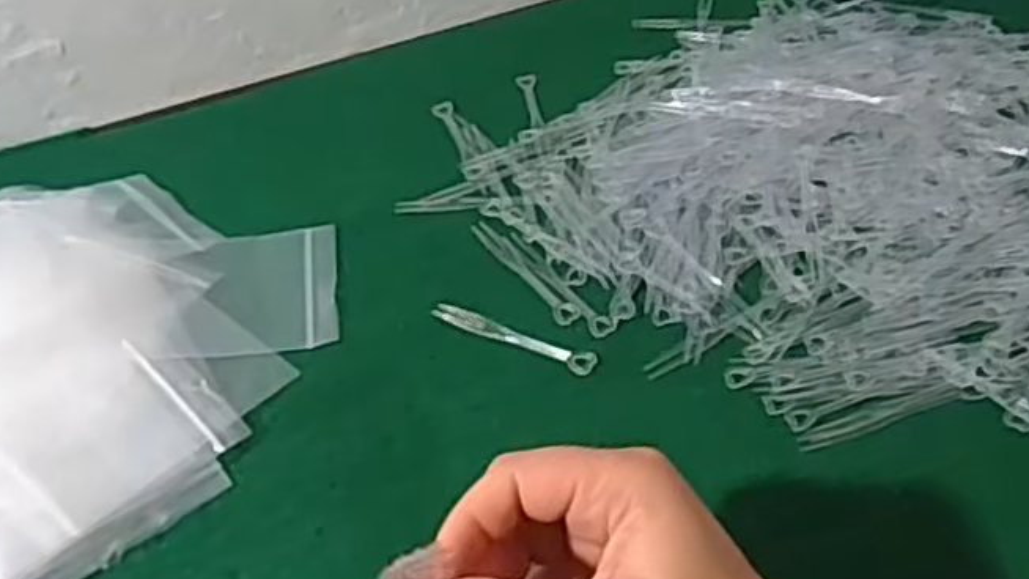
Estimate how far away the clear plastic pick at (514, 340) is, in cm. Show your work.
Endpoints: (431, 311), (595, 368)
True size ≈ 8.2 cm
Apparent size = √((595 − 431)² + (368 − 311)²) = 174 px
Focal length ≈ 1030 px
Depth = focal length × true size / apparent size = 1030 × 8.2 / 174 = 48.5 cm
